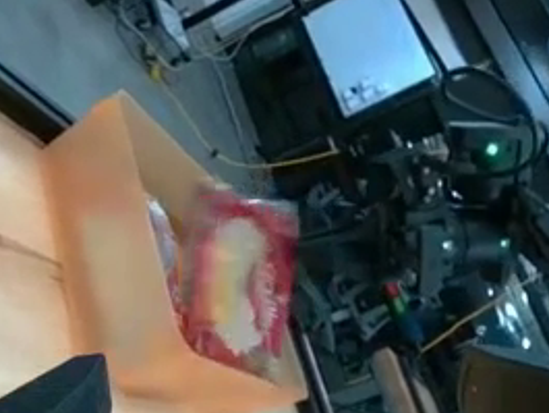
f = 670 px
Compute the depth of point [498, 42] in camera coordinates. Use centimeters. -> 423.5
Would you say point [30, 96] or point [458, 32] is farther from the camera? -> point [458, 32]
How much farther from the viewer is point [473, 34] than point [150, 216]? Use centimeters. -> 386.5
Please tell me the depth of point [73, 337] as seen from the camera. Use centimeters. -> 38.8
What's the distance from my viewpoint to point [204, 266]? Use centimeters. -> 47.3
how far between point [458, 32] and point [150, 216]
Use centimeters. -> 417.7
